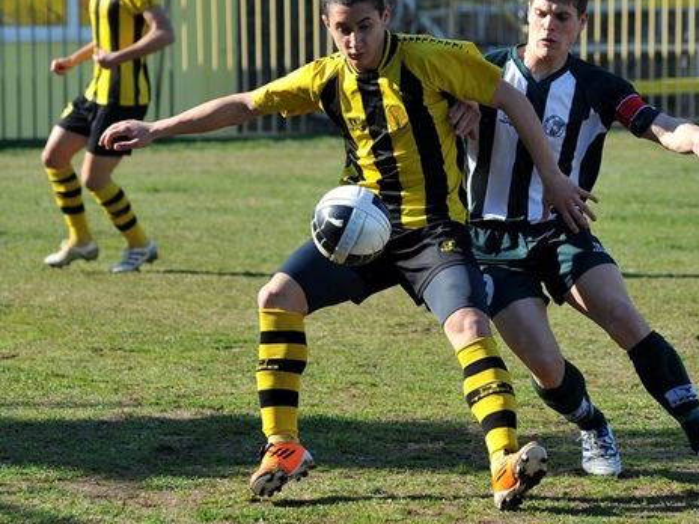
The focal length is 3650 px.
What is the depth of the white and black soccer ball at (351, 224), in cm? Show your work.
Opposite edges: (310, 226), (392, 226)
Physical span ≈ 26.8 cm
Span in pixels = 392 - 310 = 82 px
Depth = focal length * physical span / span in pixels = 3650 * 26.8 / 82 = 1192.9 cm
